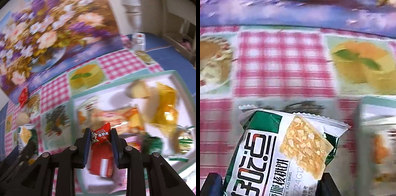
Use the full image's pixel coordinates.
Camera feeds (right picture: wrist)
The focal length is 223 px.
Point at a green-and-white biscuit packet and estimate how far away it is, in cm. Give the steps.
Location: (280, 167)
Edge pixels: (232, 157), (319, 180)
Span in pixels = √((319 − 232)² + (180 − 157)²) = 90 px
Actual span ≈ 4.8 cm
Distance from the camera = focal length × actual span / span in pixels = 223 × 4.8 / 90 = 11.9 cm
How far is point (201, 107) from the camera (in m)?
0.252
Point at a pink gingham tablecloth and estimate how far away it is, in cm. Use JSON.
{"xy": [278, 60], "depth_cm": 28.9}
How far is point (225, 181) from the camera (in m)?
0.112
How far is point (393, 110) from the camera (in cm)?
23.5
